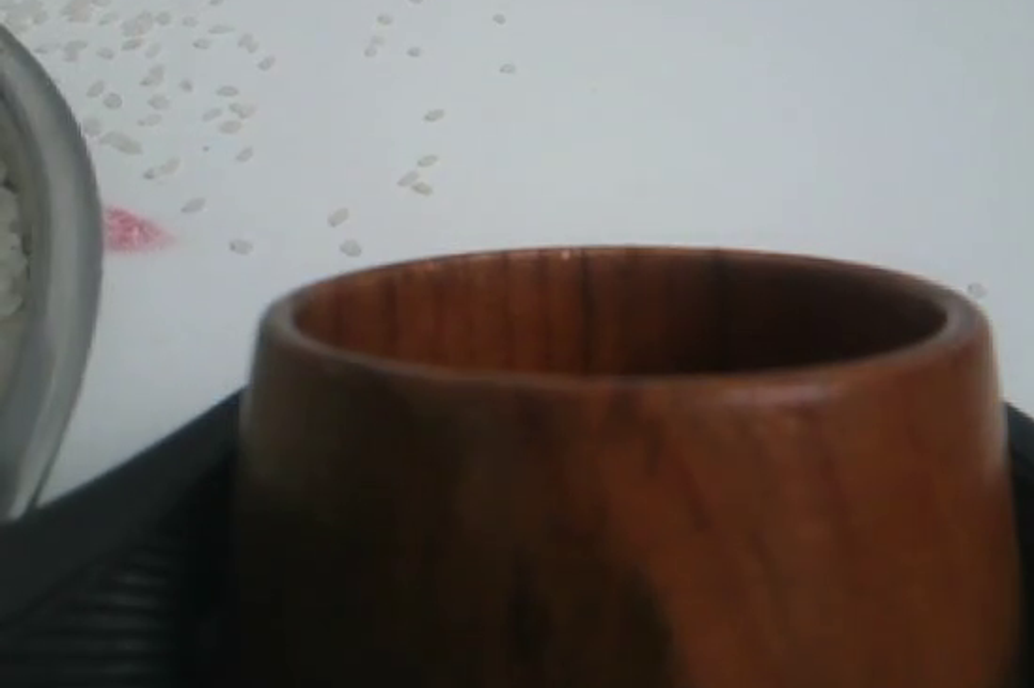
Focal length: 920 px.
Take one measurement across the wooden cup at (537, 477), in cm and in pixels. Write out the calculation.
Actual size ≈ 7.0 cm
Opposite edges: (239, 477), (1008, 477)
Size in pixels = 1008 - 239 = 769 px
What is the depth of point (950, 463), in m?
0.077
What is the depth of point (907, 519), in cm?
7.2
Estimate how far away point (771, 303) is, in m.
0.128
